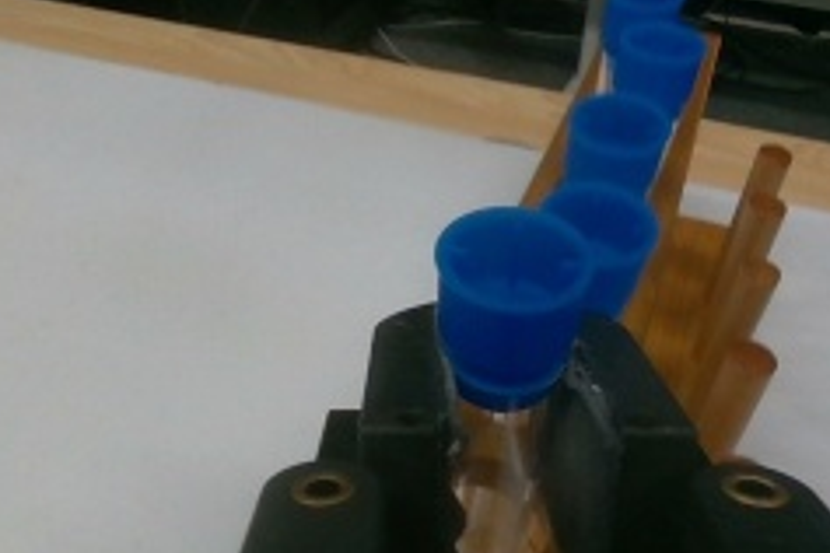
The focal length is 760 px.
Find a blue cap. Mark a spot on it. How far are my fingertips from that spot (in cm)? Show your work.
Where the fingertips would meet: at (478, 375), depth ≈ 11.2 cm
Blue cap: at (509, 253), depth ≈ 7.3 cm
Forward = object depth - fingertip depth = 7.3 - 11.2 = -3.9 cm
Right of the fingertips ≈ 0.0 cm
Down from the fingertips ≈ -1.4 cm
Distance = sqrt(forward^2 + right^2 + down^2) = sqrt((-3.9)^2 + 0.0^2 + (-1.4)^2) = 4.1 cm
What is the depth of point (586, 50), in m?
1.63
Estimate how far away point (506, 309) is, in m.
0.07
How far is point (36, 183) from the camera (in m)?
0.34
